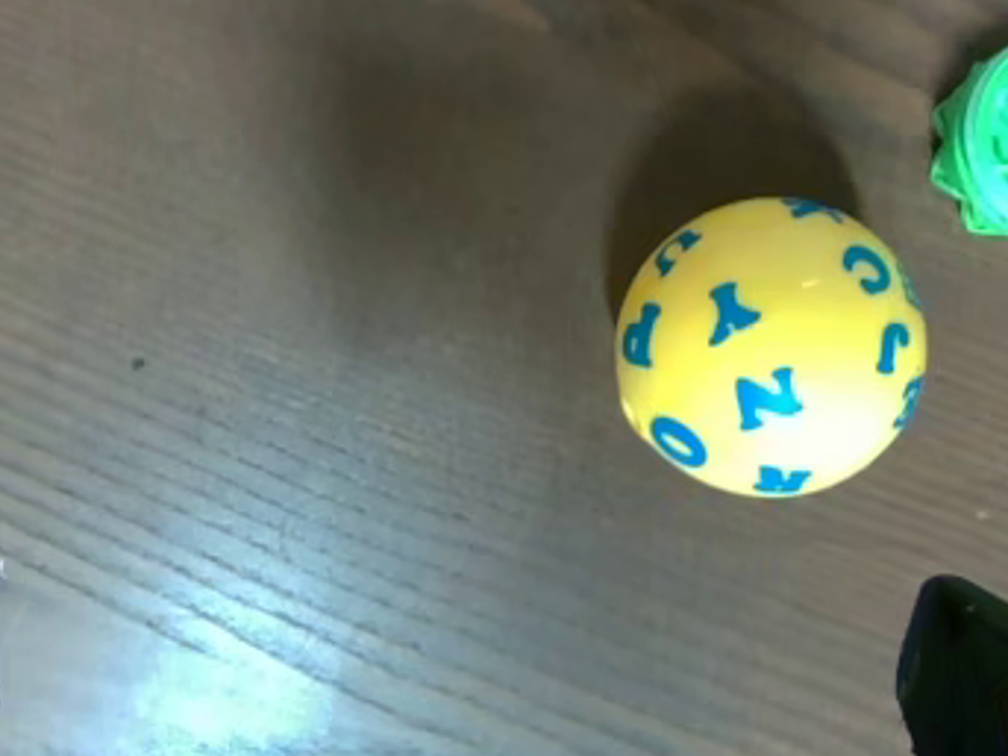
Does the yellow ball measure less than 4 centimeters in width? Write 1 for yes and 0 for no. Answer: 0
Holding the camera still, in which sideways direction must the yellow ball be moved to be centred in the image? Answer: Left
